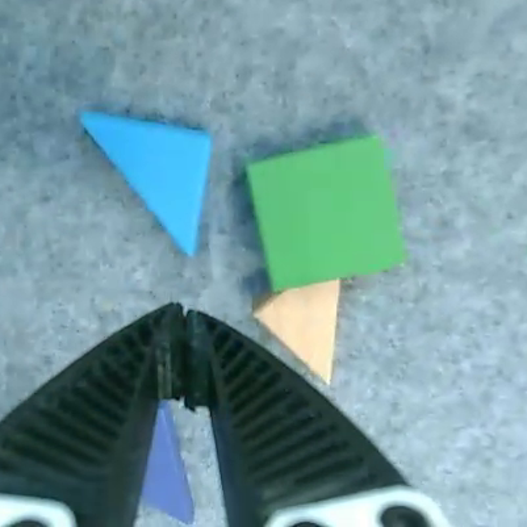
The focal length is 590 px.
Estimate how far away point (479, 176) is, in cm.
16.3
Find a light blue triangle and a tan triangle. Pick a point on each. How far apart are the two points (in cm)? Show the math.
Light blue triangle: pixel (162, 159), depth ≈ 15.5 cm
Tan triangle: pixel (298, 316), depth ≈ 16.9 cm
Offset across the image ≈ 5.7 cm
Depth offset = 16.9 − 15.5 = 1.4 cm
Distance = √(offset across the image² + depth offset²) = √(5.7² + 1.4²) = 5.9 cm
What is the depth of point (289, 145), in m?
0.16
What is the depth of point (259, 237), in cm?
17.0
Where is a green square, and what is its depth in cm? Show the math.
Position in the image: (325, 205)
Edge pixels: (258, 228), (395, 199)
Apparent span = √((395 − 258)² + (228 − 199)²) = 140 px
Actual span ≈ 3.6 cm
Distance = focal length × actual span / apparent span = 590 × 3.6 / 140 = 15.2 cm
